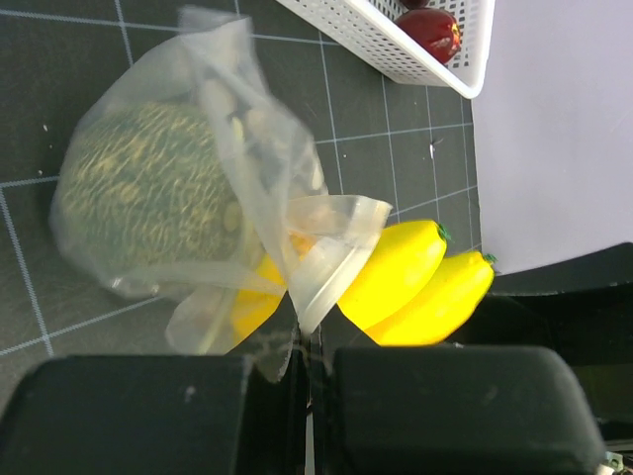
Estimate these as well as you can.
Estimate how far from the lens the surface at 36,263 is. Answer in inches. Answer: About 10.5 in
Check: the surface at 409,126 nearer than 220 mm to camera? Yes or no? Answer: No
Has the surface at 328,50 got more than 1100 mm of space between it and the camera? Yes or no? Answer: No
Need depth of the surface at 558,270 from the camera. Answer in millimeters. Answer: About 183 mm
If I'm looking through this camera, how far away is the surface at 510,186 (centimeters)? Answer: About 71.1 cm
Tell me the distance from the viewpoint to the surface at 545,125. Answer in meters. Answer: About 0.644 m
